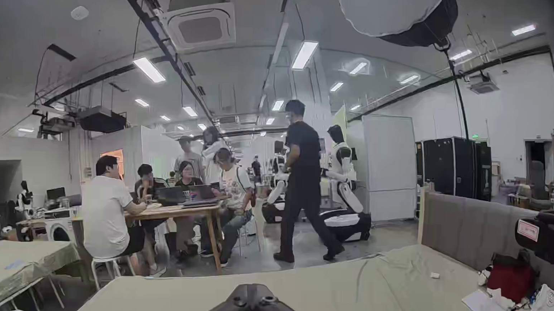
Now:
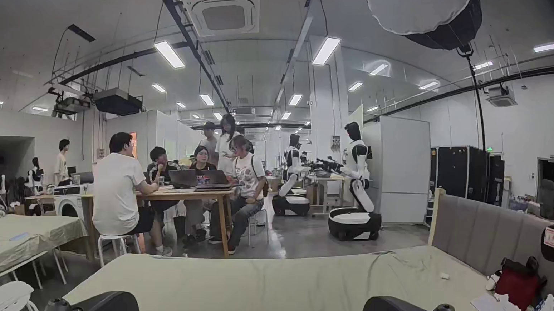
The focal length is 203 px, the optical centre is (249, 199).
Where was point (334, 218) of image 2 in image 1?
[324, 221]
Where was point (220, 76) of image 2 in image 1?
[201, 87]
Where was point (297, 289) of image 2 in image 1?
[287, 302]
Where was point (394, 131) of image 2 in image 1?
[377, 130]
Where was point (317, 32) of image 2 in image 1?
[294, 37]
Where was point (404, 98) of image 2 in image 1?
[385, 94]
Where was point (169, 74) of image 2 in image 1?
[150, 89]
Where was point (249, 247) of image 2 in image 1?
[241, 258]
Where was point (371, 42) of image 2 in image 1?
[349, 42]
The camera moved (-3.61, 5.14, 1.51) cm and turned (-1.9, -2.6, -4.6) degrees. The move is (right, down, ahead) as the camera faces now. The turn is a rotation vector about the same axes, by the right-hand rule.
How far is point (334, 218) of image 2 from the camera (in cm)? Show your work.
Same point in image 1: (324, 221)
Lens distortion: small
With the camera's turn undone = (324, 221) rotated by (1.9, 2.6, 4.6) degrees = (333, 221)
Parallax in y = 221 - 218 = 3 px, too small to triangulate
Depth ≈ 252.4 cm
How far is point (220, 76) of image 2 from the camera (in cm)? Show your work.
Same point in image 1: (201, 87)
Lens distortion: too large to triangulate
Depth ≈ 703.1 cm
